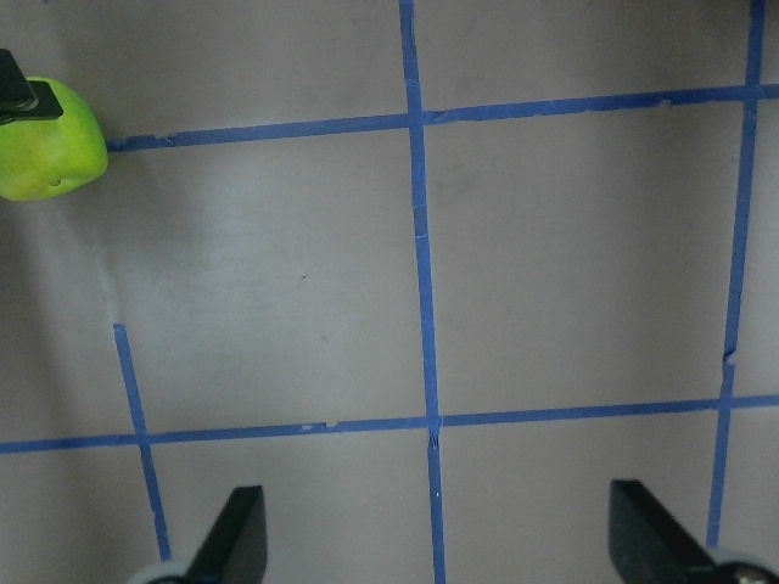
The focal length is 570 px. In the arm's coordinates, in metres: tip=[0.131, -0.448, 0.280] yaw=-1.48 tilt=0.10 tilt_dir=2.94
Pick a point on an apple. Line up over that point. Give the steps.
Apple: pixel (50, 157)
Where the gripper would land: (417, 292)
Offset right in the image ≈ -0.227 m
Offset up in the image ≈ 0.106 m
Image right, in the arm's axes = (cos(yaw), sin(yaw)) = (cos(-1.48), sin(-1.48)) = (0.091, -0.996)
Image up, in the arm's axes = (-sin(yaw), cos(yaw)) = (0.996, 0.091)
Move = offset right × image right + offset up × image up = -0.227 × (0.091, -0.996) + 0.106 × (0.996, 0.091) = (0.085, 0.236) m
Target = tip + move = (0.131, -0.448) + (0.085, 0.236) = (0.216, -0.212) m
Length of the move = √(0.085² + 0.236²) = 0.251 m
Lined up before moving (within 0.02 m)? 0.251 ≥ 0.02, so no
